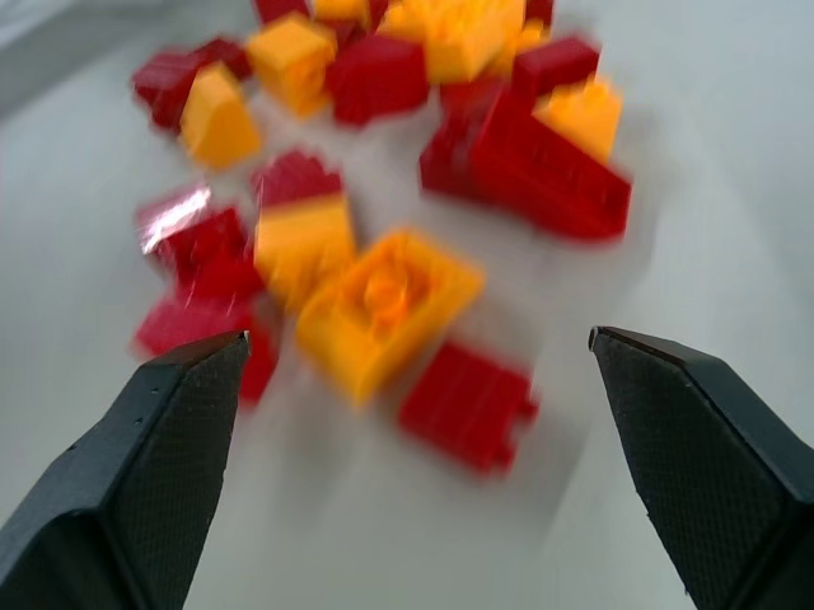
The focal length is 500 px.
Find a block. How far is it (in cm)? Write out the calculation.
Pixel: (372, 318)
Edges: (321, 366), (443, 252)
Size in the image = √((443 − 321)² + (366 − 252)²) = 167 px
Physical size ≈ 5.1 cm
Depth = focal length × physical size ÷ size in the image = 500 × 5.1 ÷ 167 = 15.3 cm
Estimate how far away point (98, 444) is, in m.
0.062
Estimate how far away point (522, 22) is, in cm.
22.7
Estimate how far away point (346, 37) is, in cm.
25.4
